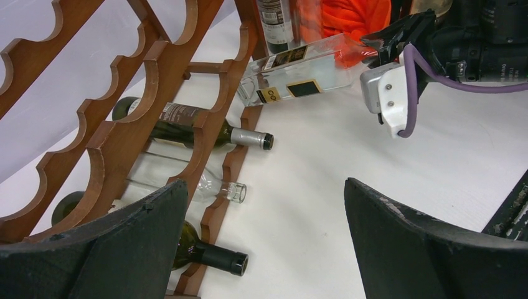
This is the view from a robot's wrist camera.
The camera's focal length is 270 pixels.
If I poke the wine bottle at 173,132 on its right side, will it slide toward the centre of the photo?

No.

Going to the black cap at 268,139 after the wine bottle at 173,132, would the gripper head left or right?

Right.

